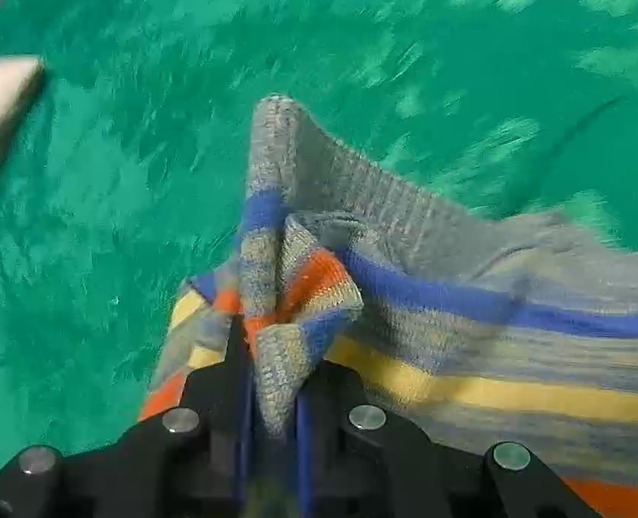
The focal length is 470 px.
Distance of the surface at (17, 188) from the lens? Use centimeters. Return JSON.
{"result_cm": 34.0}
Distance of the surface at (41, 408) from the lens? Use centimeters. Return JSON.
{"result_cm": 22.5}
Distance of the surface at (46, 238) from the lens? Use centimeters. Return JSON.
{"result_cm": 28.6}
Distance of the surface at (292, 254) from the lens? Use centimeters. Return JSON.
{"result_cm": 10.6}
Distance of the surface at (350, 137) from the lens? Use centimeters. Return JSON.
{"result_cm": 21.3}
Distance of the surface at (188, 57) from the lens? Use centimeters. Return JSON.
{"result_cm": 30.3}
